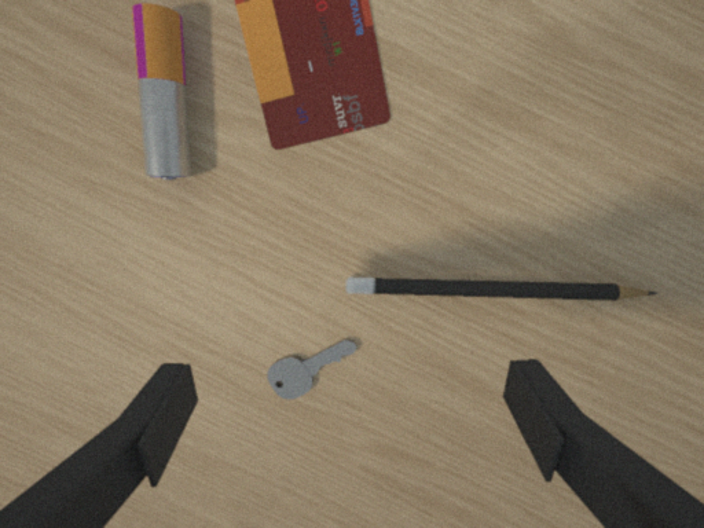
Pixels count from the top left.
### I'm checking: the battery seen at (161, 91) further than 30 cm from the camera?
no

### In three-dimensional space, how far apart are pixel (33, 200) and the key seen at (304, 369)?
Estimated: 15.7 cm.

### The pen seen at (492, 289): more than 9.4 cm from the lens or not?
yes

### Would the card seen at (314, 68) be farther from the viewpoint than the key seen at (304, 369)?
no

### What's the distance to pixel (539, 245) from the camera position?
16.7 cm or so.

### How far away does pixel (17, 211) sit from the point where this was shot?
It's 19.0 cm away.

